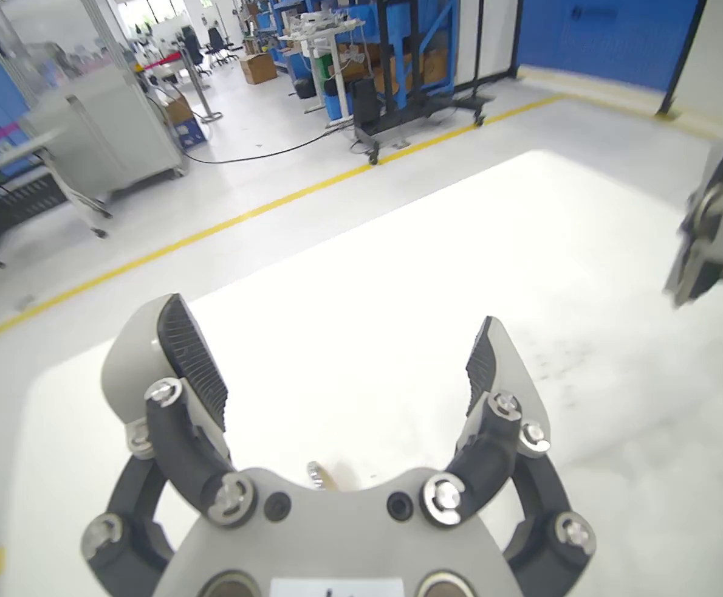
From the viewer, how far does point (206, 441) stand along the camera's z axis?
7.1 cm

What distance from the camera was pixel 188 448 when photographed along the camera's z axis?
0.206 ft

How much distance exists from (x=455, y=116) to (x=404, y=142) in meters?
0.59

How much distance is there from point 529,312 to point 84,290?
7.716ft

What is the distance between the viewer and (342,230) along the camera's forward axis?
166.3cm

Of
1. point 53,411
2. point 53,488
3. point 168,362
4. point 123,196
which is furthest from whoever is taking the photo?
point 123,196

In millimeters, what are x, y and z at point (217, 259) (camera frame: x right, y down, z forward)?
(-842, -231, 1656)

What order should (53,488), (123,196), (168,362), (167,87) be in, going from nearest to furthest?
1. (168,362)
2. (53,488)
3. (123,196)
4. (167,87)

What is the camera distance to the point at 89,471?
11.08 inches

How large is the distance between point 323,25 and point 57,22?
2052 mm

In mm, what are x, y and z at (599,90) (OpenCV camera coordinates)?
(1970, -1716, 2335)

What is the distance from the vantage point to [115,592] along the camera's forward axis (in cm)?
4.7

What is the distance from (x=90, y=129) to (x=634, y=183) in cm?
381.9

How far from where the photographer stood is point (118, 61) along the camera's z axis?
2.00m

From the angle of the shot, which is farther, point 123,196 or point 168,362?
point 123,196

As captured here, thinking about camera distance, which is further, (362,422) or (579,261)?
(579,261)

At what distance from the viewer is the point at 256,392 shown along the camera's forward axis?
325 millimetres

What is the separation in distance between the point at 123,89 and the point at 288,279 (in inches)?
114.73

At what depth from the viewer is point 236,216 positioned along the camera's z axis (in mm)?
1984

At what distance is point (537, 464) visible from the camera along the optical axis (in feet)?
0.27

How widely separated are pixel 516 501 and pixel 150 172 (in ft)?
11.08

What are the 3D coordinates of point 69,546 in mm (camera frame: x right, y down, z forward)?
(-290, 247, 236)

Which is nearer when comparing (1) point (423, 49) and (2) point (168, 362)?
(2) point (168, 362)
